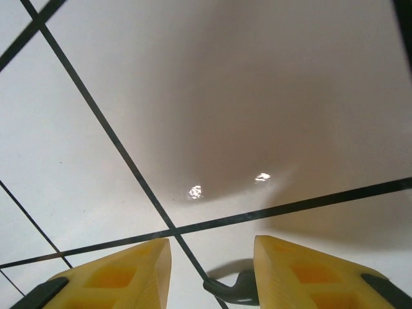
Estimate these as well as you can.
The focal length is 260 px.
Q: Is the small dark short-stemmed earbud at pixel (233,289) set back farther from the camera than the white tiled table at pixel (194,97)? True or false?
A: true
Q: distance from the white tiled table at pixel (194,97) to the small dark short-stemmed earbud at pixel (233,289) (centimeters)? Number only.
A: 8.5
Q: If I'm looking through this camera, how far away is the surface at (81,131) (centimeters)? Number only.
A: 11.0
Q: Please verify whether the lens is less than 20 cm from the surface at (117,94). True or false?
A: true
